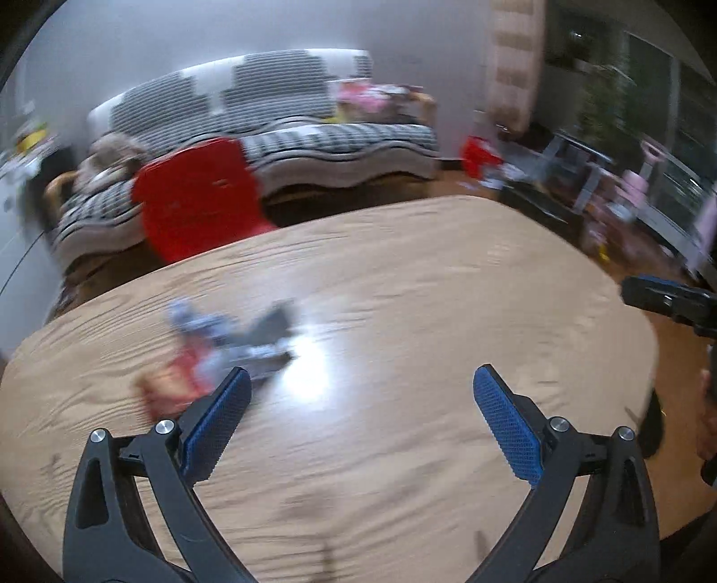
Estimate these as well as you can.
The straight-line distance between the surface at (225, 246) and the surface at (370, 480) is 375mm.
The straight-line distance between the surface at (279, 481) and the surface at (455, 479) is 131mm.
The straight-line distance between the surface at (348, 131) and the surface at (310, 424) is 1014mm.
The distance from the camera to the surface at (225, 246) is 390mm.
Given the surface at (348, 131) and the surface at (279, 481), the farther one from the lens is the surface at (348, 131).
The distance between the lens and the surface at (310, 424) is 200mm.
Along the camera's viewing axis, the surface at (370, 480) is 166mm out.
Comparing how far the surface at (455, 479) and the surface at (246, 103) are from the camera, the nearer is the surface at (455, 479).
